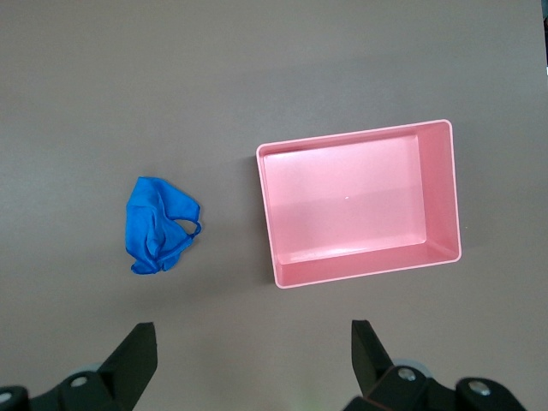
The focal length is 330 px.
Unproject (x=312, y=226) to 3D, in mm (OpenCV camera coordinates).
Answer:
(69, 38, 639)

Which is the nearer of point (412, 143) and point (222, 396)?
point (412, 143)

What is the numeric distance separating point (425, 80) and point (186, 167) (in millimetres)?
475

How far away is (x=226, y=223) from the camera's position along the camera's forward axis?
63.5cm

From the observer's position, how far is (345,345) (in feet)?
2.206

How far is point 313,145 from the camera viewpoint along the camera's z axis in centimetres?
60.0

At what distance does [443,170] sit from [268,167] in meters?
0.309

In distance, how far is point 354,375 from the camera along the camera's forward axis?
26.80 inches

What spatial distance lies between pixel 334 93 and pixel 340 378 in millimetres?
568

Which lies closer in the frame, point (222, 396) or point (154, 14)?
point (154, 14)

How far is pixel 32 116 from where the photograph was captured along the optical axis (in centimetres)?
59.7

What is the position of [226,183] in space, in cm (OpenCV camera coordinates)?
(-9.3, -4.4, 62.6)

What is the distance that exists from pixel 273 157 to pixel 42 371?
2.045ft

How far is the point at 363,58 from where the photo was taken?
60.7 cm

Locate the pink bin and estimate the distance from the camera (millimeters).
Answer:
[442, 201], 587 millimeters

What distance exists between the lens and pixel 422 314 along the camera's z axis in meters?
0.671

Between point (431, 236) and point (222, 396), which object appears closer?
point (431, 236)

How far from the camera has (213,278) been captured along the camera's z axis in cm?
64.7
